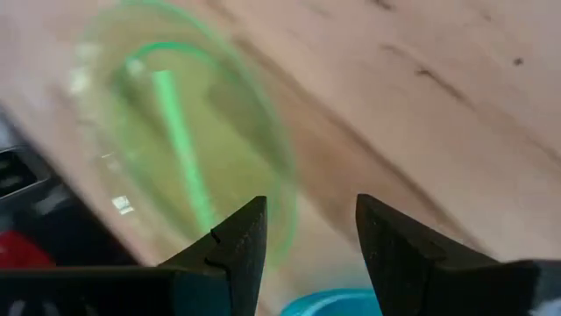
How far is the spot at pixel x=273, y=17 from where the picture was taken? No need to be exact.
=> 11 centimeters
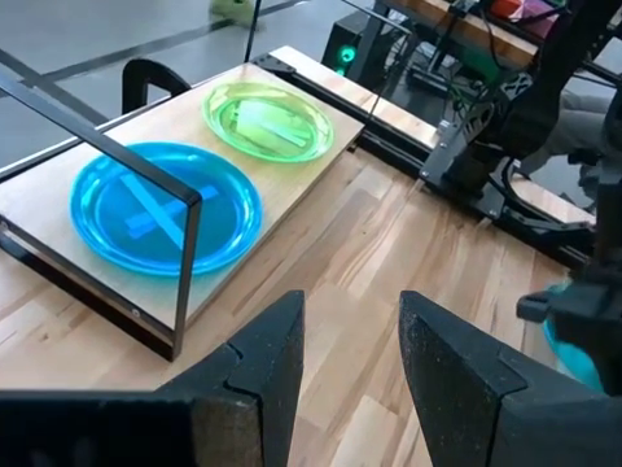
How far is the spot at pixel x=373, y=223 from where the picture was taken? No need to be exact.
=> 53 centimeters
